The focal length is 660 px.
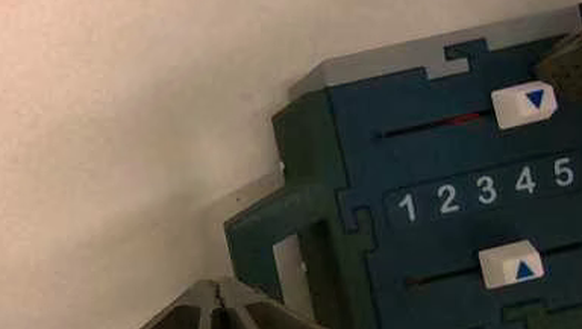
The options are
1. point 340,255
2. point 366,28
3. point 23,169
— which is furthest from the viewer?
point 366,28

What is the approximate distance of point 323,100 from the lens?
9.76 inches

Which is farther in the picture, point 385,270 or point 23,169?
point 23,169

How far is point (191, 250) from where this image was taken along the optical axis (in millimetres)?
322

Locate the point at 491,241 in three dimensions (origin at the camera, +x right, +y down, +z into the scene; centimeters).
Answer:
(7.2, 2.9, 25.7)

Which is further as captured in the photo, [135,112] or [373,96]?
[135,112]

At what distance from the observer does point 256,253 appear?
241 mm

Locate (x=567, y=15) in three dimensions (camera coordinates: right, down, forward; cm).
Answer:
(10.0, -5.4, 26.5)

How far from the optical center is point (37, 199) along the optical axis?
0.309 metres

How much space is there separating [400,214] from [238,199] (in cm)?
10.1

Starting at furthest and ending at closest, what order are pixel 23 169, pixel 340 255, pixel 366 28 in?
pixel 366 28
pixel 23 169
pixel 340 255

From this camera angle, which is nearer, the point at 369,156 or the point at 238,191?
the point at 369,156

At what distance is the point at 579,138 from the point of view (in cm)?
26.5

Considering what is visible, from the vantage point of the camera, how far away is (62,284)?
1.018ft

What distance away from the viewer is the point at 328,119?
24.8cm

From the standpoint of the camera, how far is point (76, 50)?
316mm

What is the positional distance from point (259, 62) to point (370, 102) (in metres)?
0.096

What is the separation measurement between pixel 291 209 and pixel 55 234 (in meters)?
0.134

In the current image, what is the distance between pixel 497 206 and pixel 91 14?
0.205 m

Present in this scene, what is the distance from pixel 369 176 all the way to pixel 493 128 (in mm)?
49

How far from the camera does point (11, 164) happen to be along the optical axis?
1.010 feet

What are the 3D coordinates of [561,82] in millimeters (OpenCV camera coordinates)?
(92, -28, 250)

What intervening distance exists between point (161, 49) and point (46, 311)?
5.62 inches
